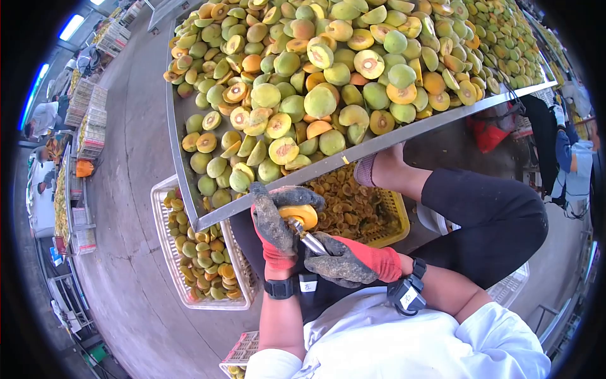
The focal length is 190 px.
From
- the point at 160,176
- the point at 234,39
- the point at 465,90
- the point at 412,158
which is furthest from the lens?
the point at 160,176

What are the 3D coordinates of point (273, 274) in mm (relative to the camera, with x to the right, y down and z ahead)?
(-59, 126, 295)

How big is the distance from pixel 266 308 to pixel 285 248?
121 millimetres

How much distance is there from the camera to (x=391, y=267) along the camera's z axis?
0.843 feet

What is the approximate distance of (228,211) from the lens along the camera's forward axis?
1.253 feet

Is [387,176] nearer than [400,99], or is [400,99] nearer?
[400,99]

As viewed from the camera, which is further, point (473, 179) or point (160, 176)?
point (160, 176)

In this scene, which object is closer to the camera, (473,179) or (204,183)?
(473,179)

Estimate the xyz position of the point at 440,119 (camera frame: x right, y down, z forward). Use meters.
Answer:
(0.284, -0.170, 0.327)

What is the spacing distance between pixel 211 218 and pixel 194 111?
1.104 ft

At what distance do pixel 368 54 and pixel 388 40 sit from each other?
0.167 feet

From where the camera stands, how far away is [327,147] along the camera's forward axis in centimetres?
36.4

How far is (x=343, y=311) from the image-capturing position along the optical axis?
32.4cm

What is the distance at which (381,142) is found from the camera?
1.140ft

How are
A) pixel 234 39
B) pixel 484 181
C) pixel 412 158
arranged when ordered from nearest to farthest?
pixel 484 181, pixel 234 39, pixel 412 158

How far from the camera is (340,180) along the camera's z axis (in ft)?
2.281

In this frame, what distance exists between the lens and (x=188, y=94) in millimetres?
455

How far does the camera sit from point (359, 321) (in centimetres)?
28.1

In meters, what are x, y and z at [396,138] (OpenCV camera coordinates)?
(0.172, -0.117, 0.343)

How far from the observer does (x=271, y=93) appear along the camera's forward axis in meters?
0.322

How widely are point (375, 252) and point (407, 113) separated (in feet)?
0.927

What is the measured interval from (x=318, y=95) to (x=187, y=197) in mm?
363

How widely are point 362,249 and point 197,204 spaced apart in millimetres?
388
